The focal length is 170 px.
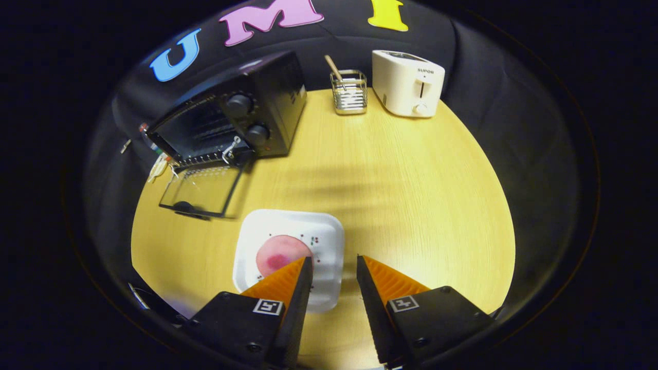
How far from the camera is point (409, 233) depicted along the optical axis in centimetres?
20.1

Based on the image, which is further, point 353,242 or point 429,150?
point 429,150

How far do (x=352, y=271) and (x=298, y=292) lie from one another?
117 millimetres

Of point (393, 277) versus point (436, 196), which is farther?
point (436, 196)

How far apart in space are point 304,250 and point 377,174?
0.167 metres

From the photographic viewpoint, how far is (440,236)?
191 millimetres

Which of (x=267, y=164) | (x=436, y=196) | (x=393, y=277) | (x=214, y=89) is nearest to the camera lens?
(x=393, y=277)

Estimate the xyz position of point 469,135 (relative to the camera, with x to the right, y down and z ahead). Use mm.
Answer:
(335, -146, 281)

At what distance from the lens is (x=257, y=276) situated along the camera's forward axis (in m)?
0.185

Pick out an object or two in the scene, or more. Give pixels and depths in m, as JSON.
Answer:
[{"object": "white plate", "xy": [329, 231], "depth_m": 0.212}, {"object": "wooden table", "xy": [390, 195], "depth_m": 0.233}, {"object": "toaster oven", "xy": [241, 113], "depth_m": 0.184}]

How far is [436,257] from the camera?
0.177 m

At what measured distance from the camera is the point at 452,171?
0.241 m

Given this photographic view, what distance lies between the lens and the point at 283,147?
0.877 feet

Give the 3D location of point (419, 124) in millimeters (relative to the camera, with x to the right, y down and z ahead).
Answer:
(188, -158, 305)

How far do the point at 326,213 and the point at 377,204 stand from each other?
73 mm

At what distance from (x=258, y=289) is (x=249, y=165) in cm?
26.9

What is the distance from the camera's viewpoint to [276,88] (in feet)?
0.666

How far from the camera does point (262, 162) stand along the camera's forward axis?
0.958ft
